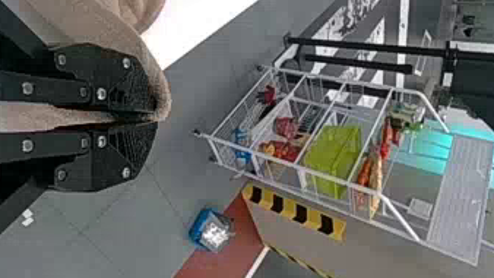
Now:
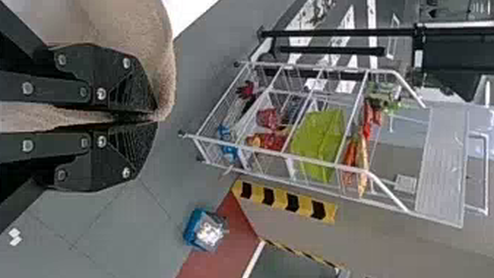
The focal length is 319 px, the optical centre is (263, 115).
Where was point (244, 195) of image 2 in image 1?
[254, 199]
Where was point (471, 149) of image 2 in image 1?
out of view
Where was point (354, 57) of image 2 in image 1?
[379, 73]
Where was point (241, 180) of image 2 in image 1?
[252, 184]
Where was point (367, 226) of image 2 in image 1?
[375, 247]
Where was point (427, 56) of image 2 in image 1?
[456, 81]
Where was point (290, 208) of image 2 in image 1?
[297, 219]
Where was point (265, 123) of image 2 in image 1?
[281, 132]
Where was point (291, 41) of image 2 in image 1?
[317, 50]
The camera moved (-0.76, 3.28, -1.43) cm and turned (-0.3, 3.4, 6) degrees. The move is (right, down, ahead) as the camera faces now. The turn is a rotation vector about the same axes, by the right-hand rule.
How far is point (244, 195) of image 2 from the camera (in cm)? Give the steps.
Same point in image 1: (254, 199)
Lens distortion: small
With the camera's turn undone = (254, 199) rotated by (0.3, -3.4, -6) degrees = (244, 199)
Parallax in y = 199 - 195 = 4 px, too small to triangulate
Depth by eye ≈ 237.9 cm
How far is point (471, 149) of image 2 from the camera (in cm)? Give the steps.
Same point in image 1: out of view, so can't triangulate
Depth by eye ≈ 213.9 cm
